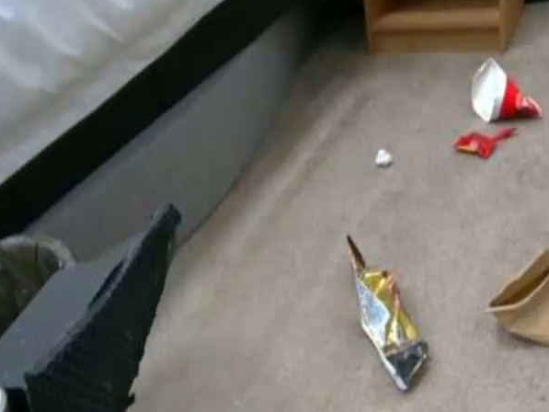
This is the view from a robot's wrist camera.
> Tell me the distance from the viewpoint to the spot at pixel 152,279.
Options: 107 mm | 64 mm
107 mm
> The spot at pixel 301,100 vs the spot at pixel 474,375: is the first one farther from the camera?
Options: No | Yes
Yes
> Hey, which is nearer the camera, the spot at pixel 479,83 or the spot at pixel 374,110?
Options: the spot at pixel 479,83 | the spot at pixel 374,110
the spot at pixel 479,83
